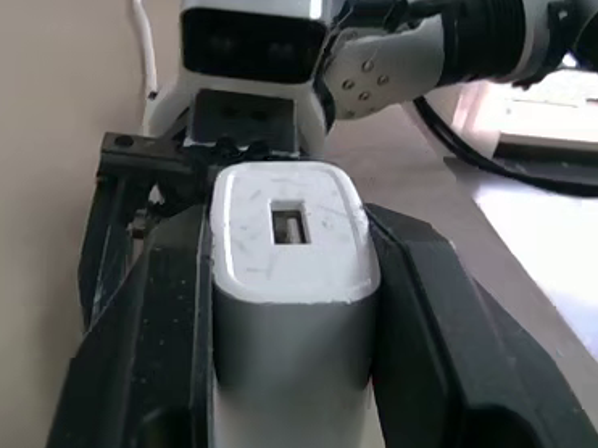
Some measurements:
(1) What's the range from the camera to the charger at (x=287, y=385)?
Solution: 85 millimeters
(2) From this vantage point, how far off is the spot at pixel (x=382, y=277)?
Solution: 84 millimeters
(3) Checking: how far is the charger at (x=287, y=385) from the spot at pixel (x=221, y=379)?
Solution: 9 millimeters
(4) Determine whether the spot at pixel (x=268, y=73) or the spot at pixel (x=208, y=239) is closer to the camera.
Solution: the spot at pixel (x=208, y=239)
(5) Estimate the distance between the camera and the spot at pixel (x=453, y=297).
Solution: 75 millimeters
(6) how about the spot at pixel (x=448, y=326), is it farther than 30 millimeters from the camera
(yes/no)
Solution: yes
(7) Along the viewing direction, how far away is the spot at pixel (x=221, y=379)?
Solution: 87 millimeters
